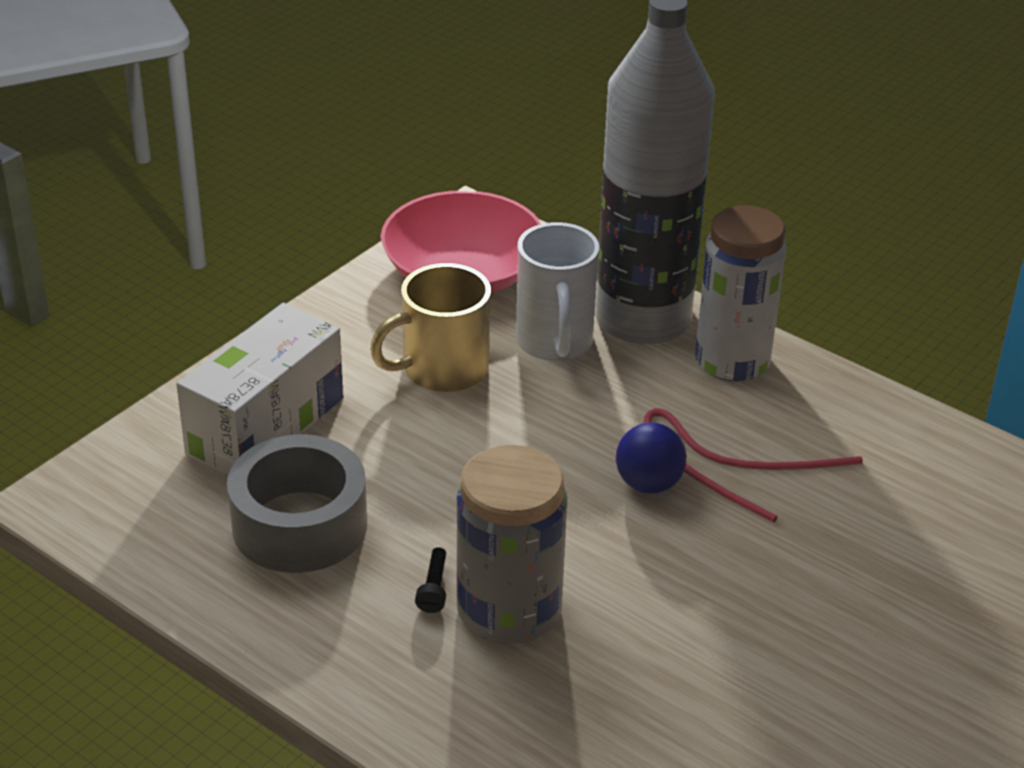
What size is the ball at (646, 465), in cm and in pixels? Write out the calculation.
True size ≈ 5.5 cm
Endpoints: (635, 489), (666, 426)
Apparent size = √((666 − 635)² + (489 − 426)²) = 70 px
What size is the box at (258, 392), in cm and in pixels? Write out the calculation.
True size ≈ 15.8 cm
Endpoints: (184, 449), (340, 332)
Apparent size = √((340 − 184)² + (449 − 332)²) = 195 px
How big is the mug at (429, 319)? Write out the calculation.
True size ≈ 10.6 cm
Endpoints: (428, 388), (431, 265)
Apparent size = √((431 − 428)² + (388 − 265)²) = 123 px
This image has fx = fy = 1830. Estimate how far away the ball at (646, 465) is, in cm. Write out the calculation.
Distance from the camera = focal length × true size / apparent size = 1830 × 5.5 / 70 = 143.8 cm
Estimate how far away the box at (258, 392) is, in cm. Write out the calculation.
Distance from the camera = focal length × true size / apparent size = 1830 × 15.8 / 195 = 148.3 cm
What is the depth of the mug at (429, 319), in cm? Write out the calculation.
Distance from the camera = focal length × true size / apparent size = 1830 × 10.6 / 123 = 157.7 cm
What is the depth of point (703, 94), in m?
1.488
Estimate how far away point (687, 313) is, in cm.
162.7
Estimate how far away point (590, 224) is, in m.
3.420
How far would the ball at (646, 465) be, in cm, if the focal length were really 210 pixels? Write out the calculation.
Distance from the camera = focal length × true size / apparent size = 210 × 5.5 / 70 = 16.5 cm
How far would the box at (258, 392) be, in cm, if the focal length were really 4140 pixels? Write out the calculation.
Distance from the camera = focal length × true size / apparent size = 4140 × 15.8 / 195 = 335.4 cm
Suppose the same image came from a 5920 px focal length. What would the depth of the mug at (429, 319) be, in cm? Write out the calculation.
Distance from the camera = focal length × true size / apparent size = 5920 × 10.6 / 123 = 510.2 cm
